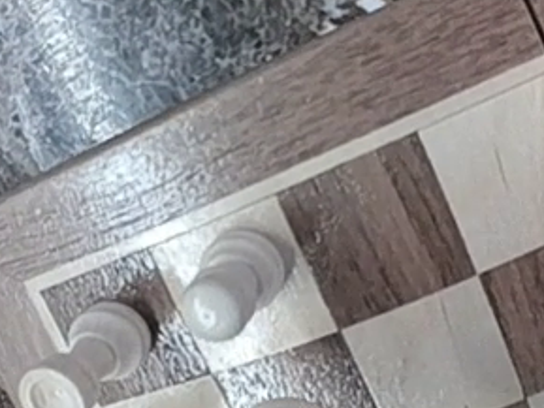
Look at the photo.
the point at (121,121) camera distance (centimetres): 15.3
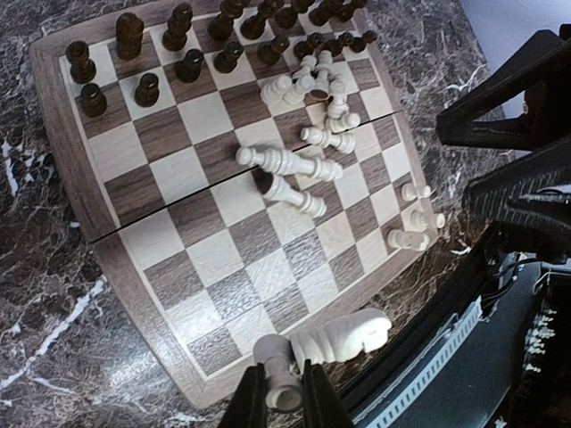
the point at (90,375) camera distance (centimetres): 17.8
